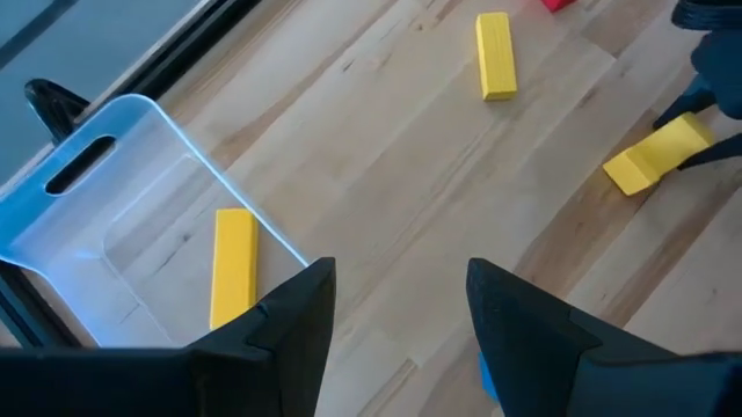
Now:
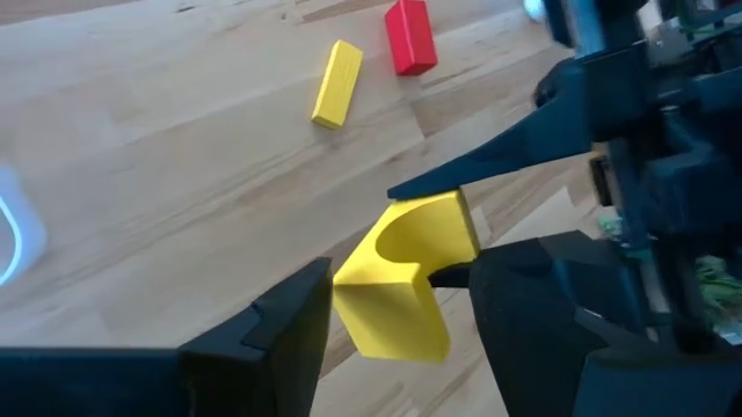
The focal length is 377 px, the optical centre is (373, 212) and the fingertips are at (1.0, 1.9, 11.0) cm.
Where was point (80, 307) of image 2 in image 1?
[365, 327]
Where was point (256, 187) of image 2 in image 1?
[461, 180]
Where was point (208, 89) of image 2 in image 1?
[388, 118]
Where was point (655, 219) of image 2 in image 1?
out of view
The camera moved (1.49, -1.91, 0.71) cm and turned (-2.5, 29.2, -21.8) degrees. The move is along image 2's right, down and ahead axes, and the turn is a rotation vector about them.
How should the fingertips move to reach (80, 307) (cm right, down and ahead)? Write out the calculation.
Same point in image 1: (365, 327)
Lens distortion: small
Corrected for the turn = (365, 327) rotated by (2.5, -29.2, 21.8) degrees = (108, 275)
Disparity in y = 275 − 307 = -32 px
Pixels from centre = 275 − 212 = 63 px
Depth = (focal length × move down − pixels from centre × move ahead) ÷ disparity = (377 × (-1.91) − 63 × 0.71) ÷ (-32) = (-720.07 − 44.73) ÷ (-32) = -764.8 ÷ (-32) = 23.9 cm
Right of the camera ≈ -18.9 cm
Down from the camera ≈ 6.1 cm
Offset = (right, down, depth) − fingertips = (-18.9, 6.1, 23.9) − (1.0, 1.9, 11.0) = (-19.9, 4.2, 12.9) cm
Between the fingers? no
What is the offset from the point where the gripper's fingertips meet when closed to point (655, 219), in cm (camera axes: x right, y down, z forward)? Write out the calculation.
Same point in image 1: out of view, so can't triangulate
Depth by eye ≈ 12.3 cm
Right of the camera = (x − centre x) × depth ÷ focal length = (655 − 373) × 12.3 ÷ 377 = 9.2 cm
Down from the camera = (y − centre y) × depth ÷ focal length = (219 − 212) × 12.3 ÷ 377 = 0.2 cm
Offset = (right, down, depth) − fingertips = (9.2, 0.2, 12.3) − (1.0, 1.9, 11.0) = (8.2, -1.7, 1.3) cm
Between the fingers? no
